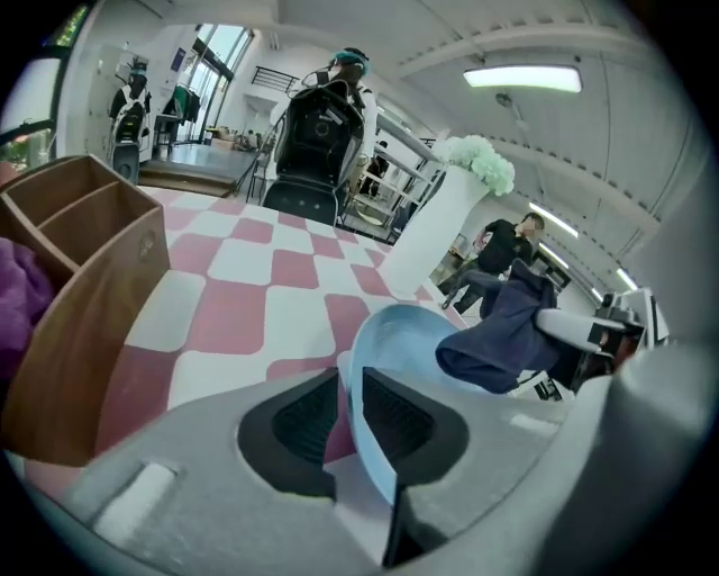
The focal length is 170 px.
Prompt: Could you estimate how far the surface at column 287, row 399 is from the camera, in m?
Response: Around 0.063m.

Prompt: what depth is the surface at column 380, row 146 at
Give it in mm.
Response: The depth is 1905mm.

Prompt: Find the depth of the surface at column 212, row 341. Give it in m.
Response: It's 0.109m away.

